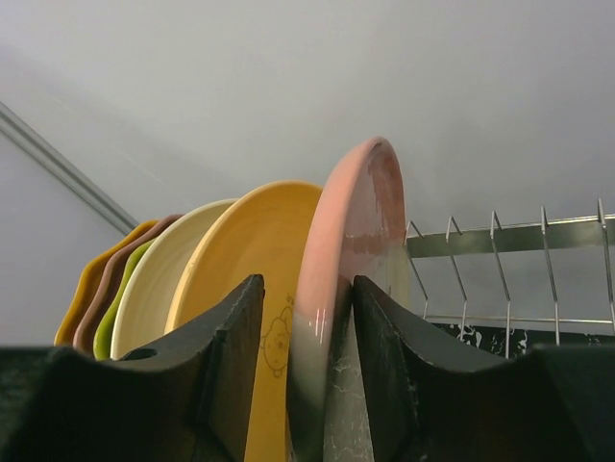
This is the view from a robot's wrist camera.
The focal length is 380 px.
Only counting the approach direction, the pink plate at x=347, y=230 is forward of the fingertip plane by 0.5 inches.
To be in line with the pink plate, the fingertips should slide 0.6 inches to the right.
